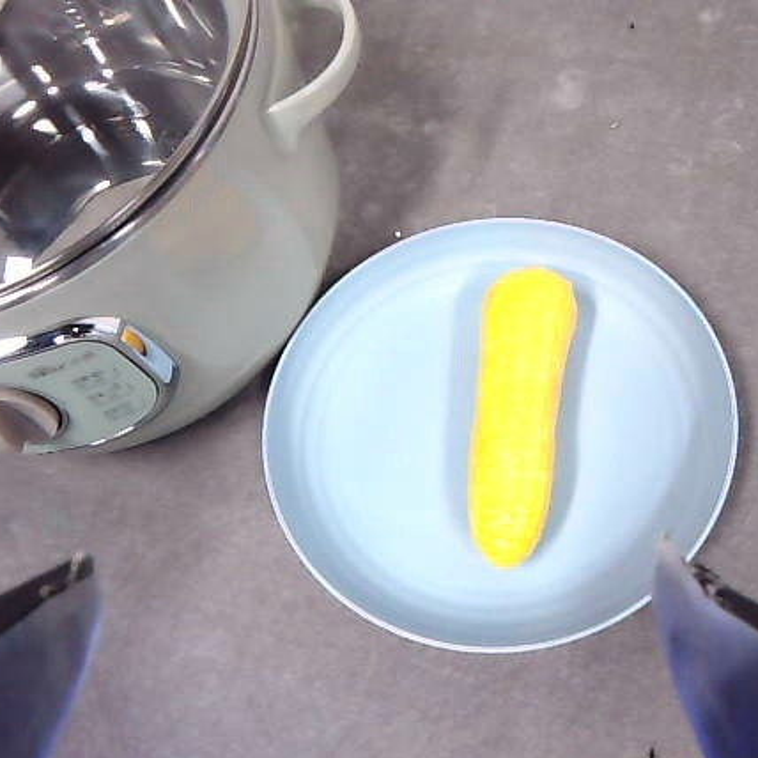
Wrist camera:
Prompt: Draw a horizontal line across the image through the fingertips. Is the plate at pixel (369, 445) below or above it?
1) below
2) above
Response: 2

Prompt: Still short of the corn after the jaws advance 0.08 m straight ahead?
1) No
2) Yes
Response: 2

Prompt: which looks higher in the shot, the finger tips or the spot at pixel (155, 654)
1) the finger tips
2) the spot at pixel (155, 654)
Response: 1

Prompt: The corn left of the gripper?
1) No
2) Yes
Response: 1

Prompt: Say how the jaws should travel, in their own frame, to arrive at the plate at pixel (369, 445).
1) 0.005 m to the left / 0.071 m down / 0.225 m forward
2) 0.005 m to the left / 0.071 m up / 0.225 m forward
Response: 1

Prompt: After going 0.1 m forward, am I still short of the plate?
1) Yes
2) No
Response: 1

